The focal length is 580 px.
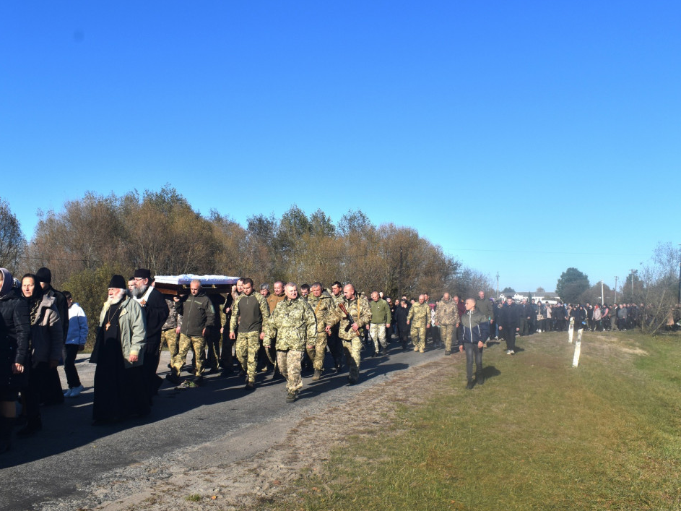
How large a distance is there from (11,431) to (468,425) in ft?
19.7

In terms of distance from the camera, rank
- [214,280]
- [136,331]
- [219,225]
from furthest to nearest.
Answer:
[219,225] → [214,280] → [136,331]

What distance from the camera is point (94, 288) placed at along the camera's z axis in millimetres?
25048

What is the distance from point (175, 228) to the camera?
1879 inches

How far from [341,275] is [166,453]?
41517 millimetres

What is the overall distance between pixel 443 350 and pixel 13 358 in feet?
51.4

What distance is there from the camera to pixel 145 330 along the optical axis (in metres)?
8.22

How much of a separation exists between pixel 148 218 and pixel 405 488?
143 feet

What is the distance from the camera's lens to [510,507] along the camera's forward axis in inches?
212

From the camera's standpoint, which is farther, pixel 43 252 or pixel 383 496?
pixel 43 252

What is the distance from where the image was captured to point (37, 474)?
575 cm

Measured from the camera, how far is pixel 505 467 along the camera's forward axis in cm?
659

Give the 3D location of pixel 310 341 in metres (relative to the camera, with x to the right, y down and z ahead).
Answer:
(-0.56, 1.62, 10.89)

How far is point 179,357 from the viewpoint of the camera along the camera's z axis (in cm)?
1101

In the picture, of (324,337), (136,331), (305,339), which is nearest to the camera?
(136,331)

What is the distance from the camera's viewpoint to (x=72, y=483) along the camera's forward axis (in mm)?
5539

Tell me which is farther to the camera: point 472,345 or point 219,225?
point 219,225

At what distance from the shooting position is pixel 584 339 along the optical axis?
28.0 metres

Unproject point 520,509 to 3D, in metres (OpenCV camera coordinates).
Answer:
(1.67, 2.36, 5.34)

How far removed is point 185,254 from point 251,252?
7181 millimetres

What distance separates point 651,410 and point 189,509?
956 centimetres

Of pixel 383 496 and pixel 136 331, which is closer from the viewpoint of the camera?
pixel 383 496

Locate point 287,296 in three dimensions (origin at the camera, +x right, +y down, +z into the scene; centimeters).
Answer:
(-98, 76, 1057)
